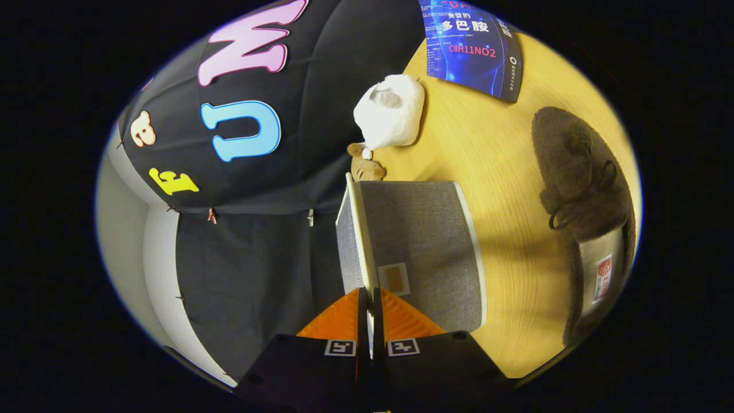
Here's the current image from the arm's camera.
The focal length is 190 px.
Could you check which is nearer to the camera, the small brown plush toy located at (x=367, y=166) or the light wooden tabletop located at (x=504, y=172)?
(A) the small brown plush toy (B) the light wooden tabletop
(B) the light wooden tabletop
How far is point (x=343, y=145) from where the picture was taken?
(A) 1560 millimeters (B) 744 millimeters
(B) 744 millimeters
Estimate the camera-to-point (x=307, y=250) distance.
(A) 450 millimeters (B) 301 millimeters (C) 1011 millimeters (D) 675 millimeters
(C) 1011 millimeters
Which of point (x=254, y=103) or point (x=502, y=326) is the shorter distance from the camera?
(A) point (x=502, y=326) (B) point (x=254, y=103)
(A) point (x=502, y=326)
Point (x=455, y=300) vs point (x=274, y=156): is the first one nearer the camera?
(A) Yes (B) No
(A) Yes
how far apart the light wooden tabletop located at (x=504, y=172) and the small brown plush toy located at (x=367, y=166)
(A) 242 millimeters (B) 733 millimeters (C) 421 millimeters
(C) 421 millimeters
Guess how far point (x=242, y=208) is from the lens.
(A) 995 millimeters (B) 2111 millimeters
(A) 995 millimeters
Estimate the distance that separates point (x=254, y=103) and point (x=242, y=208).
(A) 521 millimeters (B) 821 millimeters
(B) 821 millimeters
